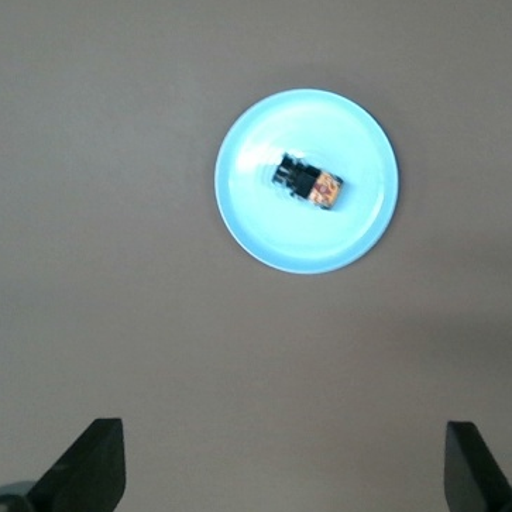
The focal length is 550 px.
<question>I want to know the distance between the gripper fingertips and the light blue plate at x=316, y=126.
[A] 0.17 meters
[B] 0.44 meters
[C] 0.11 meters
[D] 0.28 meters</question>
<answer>[B] 0.44 meters</answer>
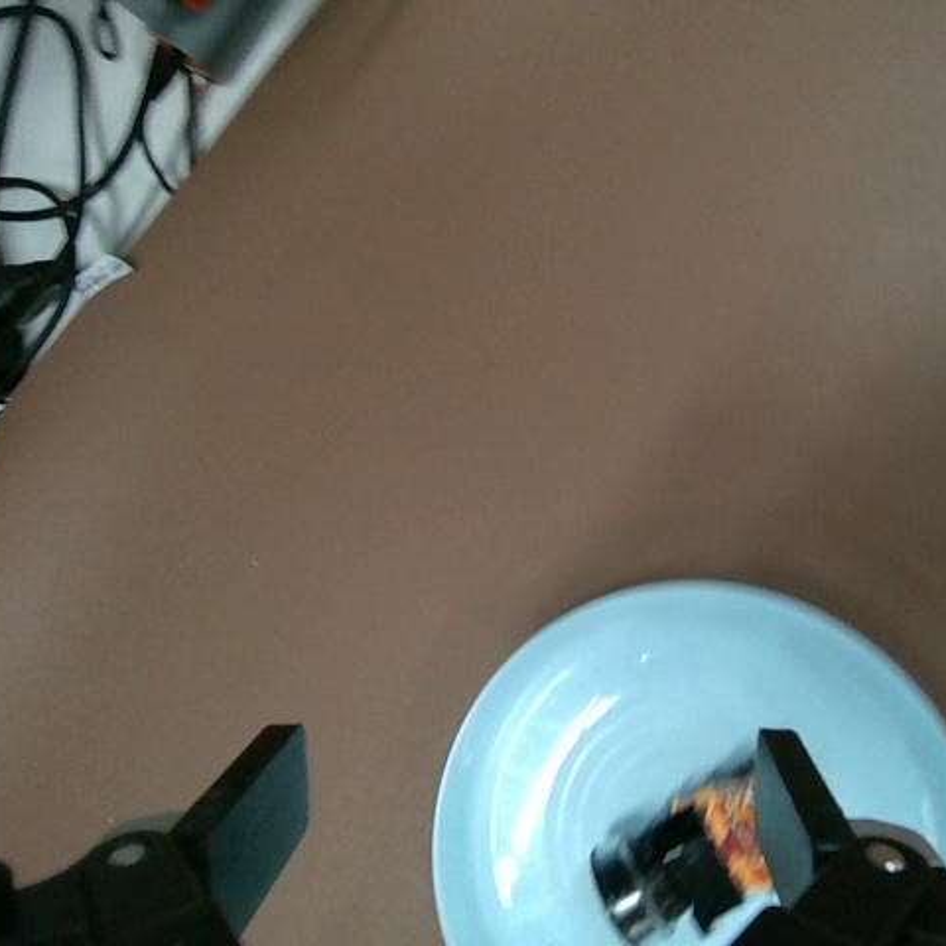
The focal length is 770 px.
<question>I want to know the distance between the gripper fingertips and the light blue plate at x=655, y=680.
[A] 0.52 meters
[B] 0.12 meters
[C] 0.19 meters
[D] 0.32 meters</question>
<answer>[B] 0.12 meters</answer>
